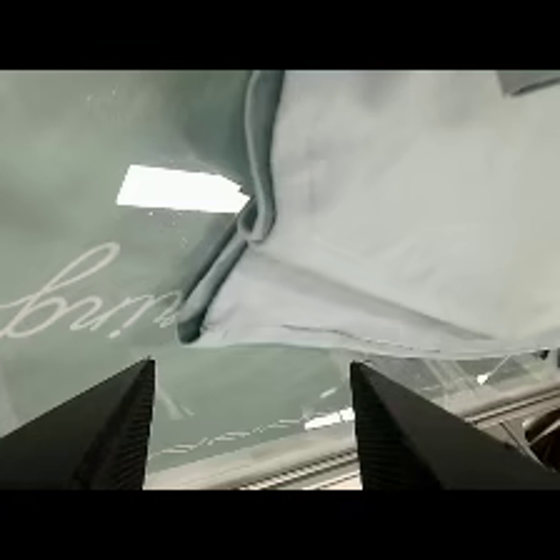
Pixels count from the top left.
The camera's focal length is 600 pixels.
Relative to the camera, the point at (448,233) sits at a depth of 271 mm.
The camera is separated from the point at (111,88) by 146 mm.
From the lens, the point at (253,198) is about 197 mm away.
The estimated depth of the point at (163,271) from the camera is 202 mm.
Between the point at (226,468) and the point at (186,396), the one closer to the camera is the point at (186,396).
